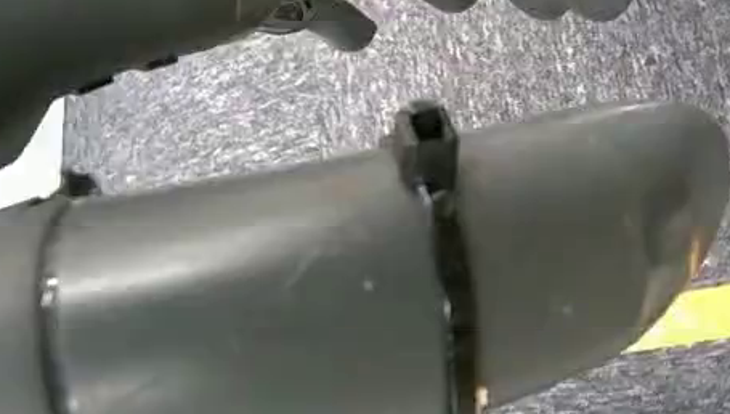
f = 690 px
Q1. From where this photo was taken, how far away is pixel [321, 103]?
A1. 90.6 cm.

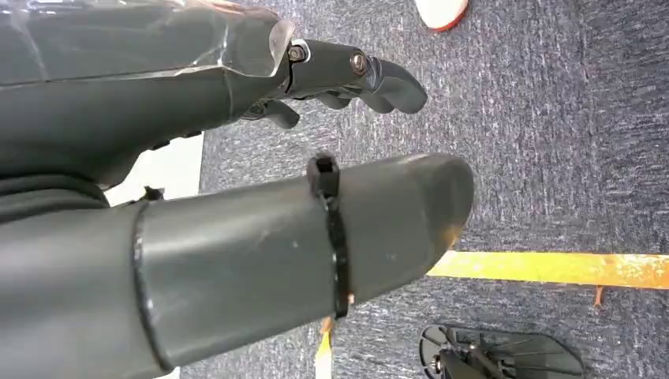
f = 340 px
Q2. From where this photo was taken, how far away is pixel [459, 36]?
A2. 64.7 cm.

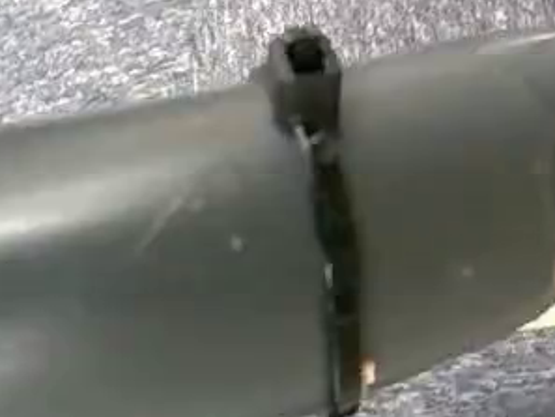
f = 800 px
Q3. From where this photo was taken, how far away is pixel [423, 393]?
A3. 68.2 cm.

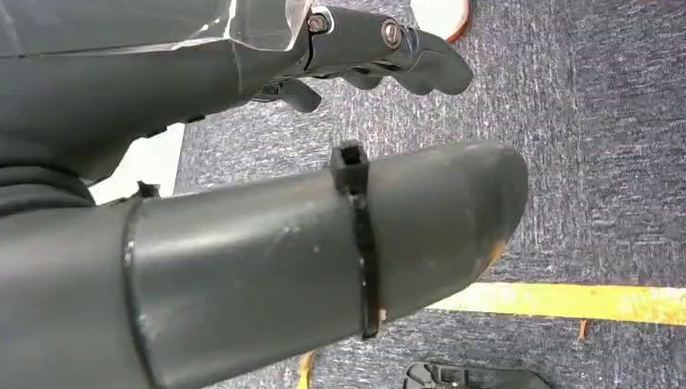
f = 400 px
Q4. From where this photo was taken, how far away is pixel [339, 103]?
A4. 88.6 cm.

